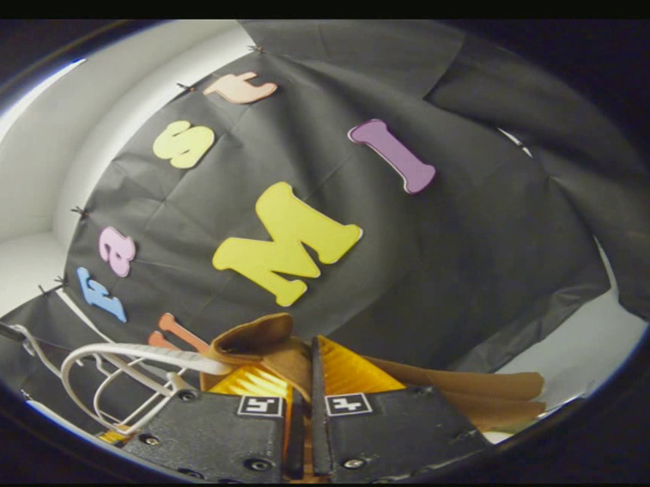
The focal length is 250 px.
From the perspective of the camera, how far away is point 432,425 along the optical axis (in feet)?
0.176

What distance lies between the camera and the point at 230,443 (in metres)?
0.044

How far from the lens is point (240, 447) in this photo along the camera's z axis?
0.141 ft

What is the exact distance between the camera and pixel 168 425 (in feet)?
0.147

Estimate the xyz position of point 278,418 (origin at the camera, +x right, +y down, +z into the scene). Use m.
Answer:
(-0.013, 0.062, 0.060)

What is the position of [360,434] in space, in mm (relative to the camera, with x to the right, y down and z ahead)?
(13, 62, 52)

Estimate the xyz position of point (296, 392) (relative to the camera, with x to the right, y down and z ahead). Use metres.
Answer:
(-0.010, 0.067, 0.083)

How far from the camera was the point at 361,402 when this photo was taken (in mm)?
70

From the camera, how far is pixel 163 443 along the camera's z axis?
0.036 m

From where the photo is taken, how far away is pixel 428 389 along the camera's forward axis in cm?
7.4

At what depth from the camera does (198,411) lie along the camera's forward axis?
0.185 feet

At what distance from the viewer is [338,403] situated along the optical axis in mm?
69
